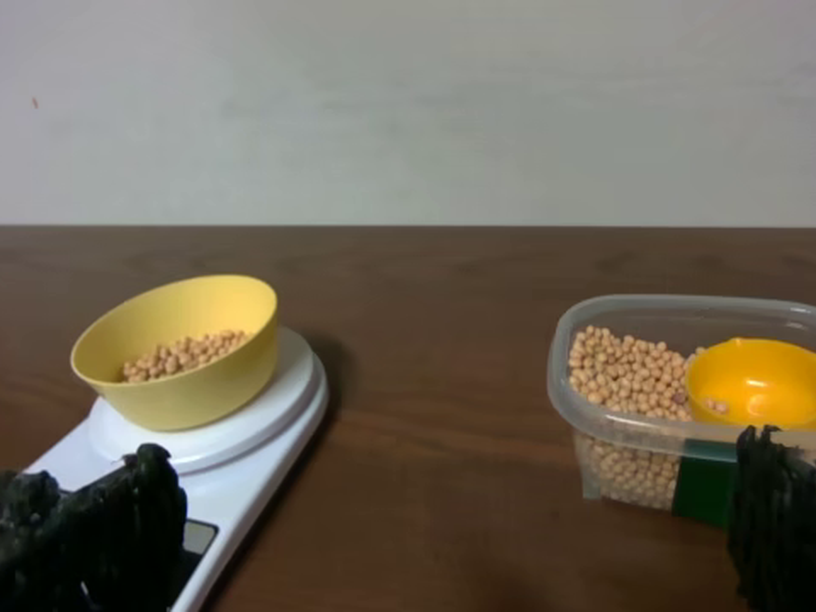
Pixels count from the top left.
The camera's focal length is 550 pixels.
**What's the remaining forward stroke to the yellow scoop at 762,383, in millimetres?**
175

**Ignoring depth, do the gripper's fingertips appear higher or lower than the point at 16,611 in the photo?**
Higher

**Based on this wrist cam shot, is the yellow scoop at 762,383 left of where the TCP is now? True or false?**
False

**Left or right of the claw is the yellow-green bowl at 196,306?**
left

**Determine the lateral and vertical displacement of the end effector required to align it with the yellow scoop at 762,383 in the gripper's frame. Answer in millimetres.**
right: 166 / down: 88

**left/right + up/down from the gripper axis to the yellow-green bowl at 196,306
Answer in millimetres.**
left: 175 / down: 90

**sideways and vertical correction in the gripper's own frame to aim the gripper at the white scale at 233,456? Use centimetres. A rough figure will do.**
left: 12 / down: 14

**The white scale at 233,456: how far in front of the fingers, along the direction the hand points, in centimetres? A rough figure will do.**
17

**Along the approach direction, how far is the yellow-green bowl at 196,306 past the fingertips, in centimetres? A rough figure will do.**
27

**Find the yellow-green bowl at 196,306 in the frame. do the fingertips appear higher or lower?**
Lower

